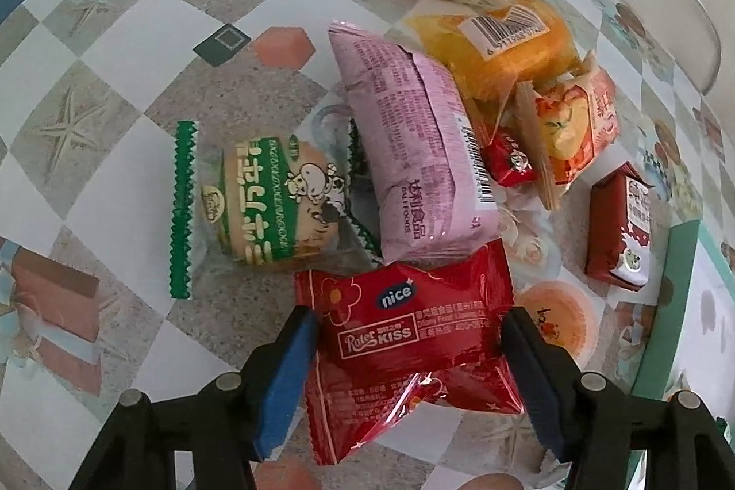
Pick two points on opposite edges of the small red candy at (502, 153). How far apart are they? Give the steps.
True size ≈ 2.7 cm
Opposite edges: (493, 137), (520, 184)
Apparent size = sqrt((520 - 493)^2 + (184 - 137)^2) = 54 px
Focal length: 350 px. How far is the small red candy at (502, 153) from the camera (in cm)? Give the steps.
Distance from the camera = focal length * true size / apparent size = 350 * 2.7 / 54 = 17.5 cm
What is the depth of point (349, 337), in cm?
11.0
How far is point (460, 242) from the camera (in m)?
0.127
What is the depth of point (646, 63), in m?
0.301
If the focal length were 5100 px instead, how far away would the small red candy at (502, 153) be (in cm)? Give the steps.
Distance from the camera = focal length * true size / apparent size = 5100 * 2.7 / 54 = 255.0 cm
